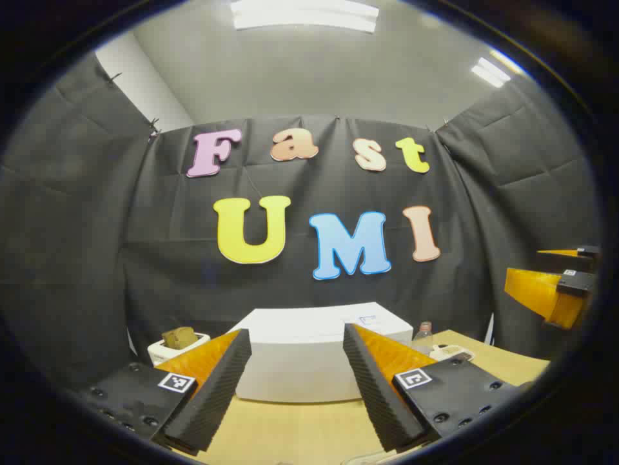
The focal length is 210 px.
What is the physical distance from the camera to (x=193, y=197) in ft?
3.00

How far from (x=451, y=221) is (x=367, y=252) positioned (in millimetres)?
590

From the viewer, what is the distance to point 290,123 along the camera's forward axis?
45.76 inches

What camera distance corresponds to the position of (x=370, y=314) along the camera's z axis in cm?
52.2

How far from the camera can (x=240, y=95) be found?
80.71 inches

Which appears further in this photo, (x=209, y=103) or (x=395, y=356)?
(x=209, y=103)

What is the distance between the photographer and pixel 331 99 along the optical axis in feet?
7.31

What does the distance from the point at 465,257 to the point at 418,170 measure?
2.122 ft

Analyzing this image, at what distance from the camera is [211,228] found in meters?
0.88

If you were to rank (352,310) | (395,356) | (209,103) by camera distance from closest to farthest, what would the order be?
(395,356) < (352,310) < (209,103)

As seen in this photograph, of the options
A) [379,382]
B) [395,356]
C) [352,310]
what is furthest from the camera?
[352,310]

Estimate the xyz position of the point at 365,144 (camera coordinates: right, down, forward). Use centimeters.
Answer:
(33.6, -58.7, 108.7)

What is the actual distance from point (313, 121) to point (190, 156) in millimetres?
800

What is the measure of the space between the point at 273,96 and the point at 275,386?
307.5cm

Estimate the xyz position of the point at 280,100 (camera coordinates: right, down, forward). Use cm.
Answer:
(-34.3, -202.5, 223.2)

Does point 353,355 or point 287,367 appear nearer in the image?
point 353,355

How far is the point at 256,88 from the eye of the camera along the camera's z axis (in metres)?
1.99

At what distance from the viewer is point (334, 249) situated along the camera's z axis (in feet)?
3.07

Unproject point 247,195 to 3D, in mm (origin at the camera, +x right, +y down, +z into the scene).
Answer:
(-305, -210, 972)

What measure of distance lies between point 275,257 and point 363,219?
0.47m

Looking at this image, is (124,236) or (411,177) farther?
(411,177)

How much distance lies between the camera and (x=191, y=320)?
750 mm

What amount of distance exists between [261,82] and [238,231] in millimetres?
2403
